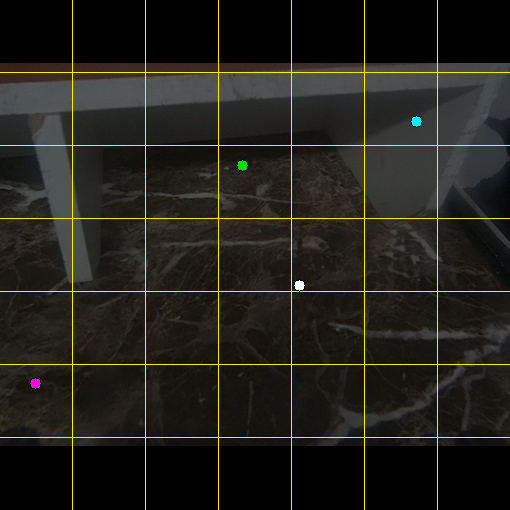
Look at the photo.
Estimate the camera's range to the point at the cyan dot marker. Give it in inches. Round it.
10 inches
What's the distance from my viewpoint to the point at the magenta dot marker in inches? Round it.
8 inches
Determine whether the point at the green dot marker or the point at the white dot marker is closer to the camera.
the point at the white dot marker
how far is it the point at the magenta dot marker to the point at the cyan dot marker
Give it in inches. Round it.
9 inches
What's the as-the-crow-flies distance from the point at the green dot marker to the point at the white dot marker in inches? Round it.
4 inches
